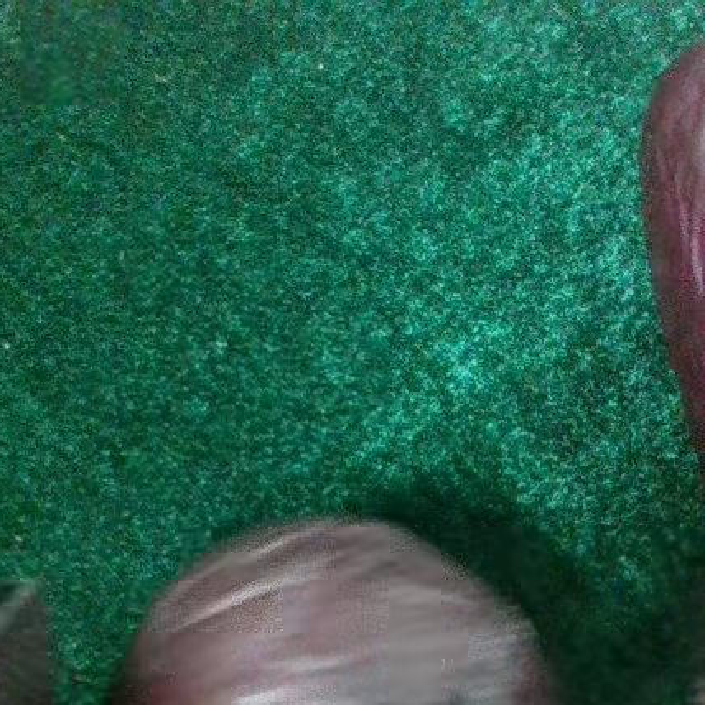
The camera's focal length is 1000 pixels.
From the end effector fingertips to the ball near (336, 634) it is 0.008 m.
